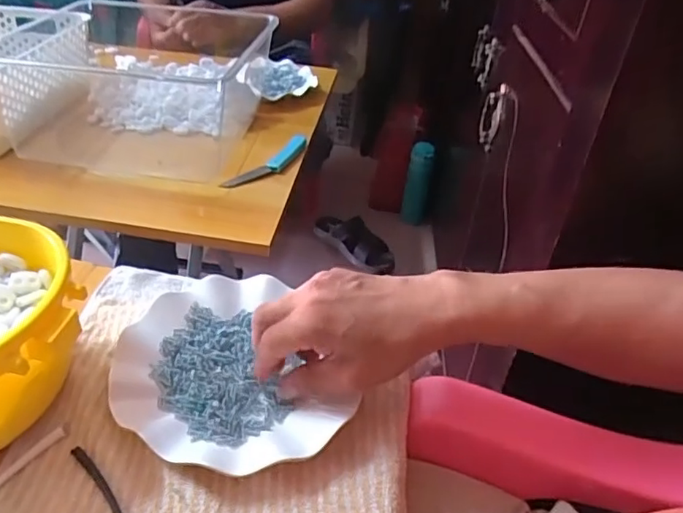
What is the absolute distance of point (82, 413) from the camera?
38.7 cm

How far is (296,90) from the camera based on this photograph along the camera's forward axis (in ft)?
2.970

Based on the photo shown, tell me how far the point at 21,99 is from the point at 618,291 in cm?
69.4

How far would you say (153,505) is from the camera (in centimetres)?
34.4

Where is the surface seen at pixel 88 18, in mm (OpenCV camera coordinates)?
(-387, -363, 807)

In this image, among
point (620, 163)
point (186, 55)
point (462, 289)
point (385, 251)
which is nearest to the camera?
point (462, 289)

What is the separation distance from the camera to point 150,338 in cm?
43.4

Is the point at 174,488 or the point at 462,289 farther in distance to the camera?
the point at 462,289

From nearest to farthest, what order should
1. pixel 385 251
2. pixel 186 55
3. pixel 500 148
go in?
pixel 500 148, pixel 186 55, pixel 385 251

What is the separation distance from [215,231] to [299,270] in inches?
31.21

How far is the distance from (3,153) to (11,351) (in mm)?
472

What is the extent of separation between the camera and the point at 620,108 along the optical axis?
49.7 centimetres

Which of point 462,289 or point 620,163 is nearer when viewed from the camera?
point 462,289

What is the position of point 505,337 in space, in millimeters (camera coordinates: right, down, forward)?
(111, 55, 403)

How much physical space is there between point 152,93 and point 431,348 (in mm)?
607

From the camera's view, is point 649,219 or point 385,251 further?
point 385,251

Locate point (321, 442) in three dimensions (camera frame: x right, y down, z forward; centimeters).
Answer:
(-1.5, 12.2, 37.5)

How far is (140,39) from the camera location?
4.131 ft

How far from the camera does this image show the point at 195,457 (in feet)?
1.163

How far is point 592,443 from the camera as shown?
45.2 cm

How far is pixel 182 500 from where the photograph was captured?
0.348 meters

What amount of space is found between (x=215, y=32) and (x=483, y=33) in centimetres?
52.4

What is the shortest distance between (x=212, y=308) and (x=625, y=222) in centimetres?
41.7
